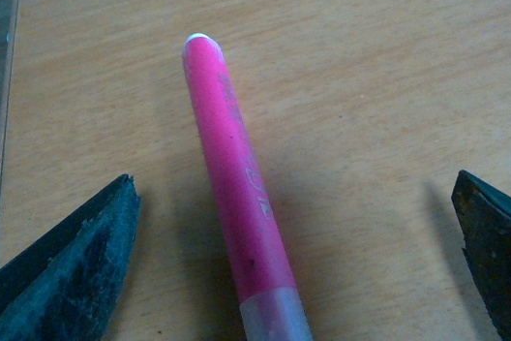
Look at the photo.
The pink marker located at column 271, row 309 — how much sideways and how much up or down to line up?
It needs 1 centimeter left and 2 centimeters down.

camera to the pink marker distance pls
That's 9 centimeters.

